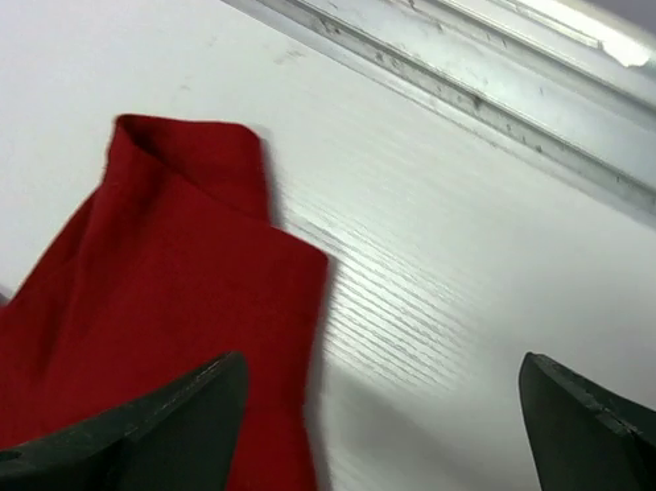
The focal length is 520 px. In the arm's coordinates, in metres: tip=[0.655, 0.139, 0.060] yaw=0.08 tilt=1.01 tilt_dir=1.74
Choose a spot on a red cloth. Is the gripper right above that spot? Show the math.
Red cloth: at (169, 273)
Going straight down, the gripper lands at: (399, 364)
Gap right in the picture ~ -0.089 m
Gap up in the picture ~ 0.036 m
Picture right, in the arm's axes = (cos(yaw), sin(yaw)) = (cos(0.08), sin(0.08)) = (0.997, 0.080)
Picture up, in the arm's axes = (-sin(yaw), cos(yaw)) = (-0.080, 0.997)
Move = gap right * picture right + gap up * picture up = -0.089 * (0.997, 0.080) + 0.036 * (-0.080, 0.997) = (-0.092, 0.029) m
Target = tip + move = (0.655, 0.139) + (-0.092, 0.029) = (0.563, 0.168) m
Distance to move = sqrt((-0.092)**2 + 0.029**2) = 0.096 m
Lined up (within 0.02 m)? 0.096 >= 0.02, so no
